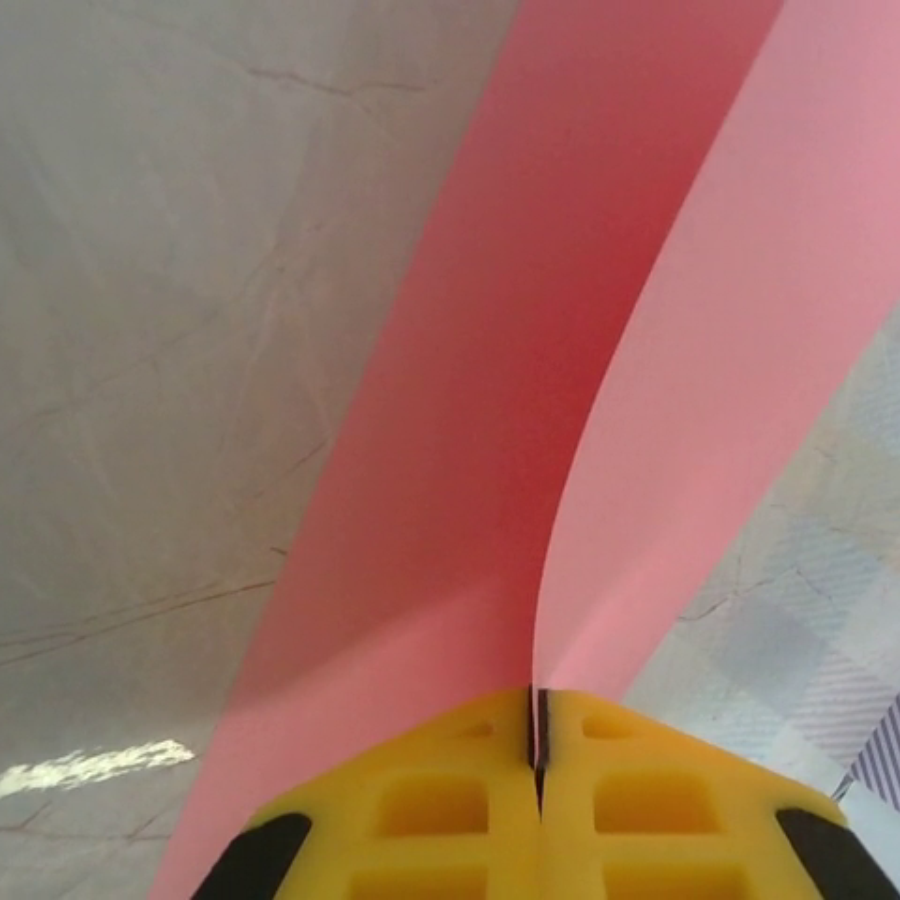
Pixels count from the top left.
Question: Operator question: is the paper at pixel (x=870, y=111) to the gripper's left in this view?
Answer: nope

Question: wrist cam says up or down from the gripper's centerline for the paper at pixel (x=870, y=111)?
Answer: up

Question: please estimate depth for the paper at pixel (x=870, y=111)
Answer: 4.9 inches

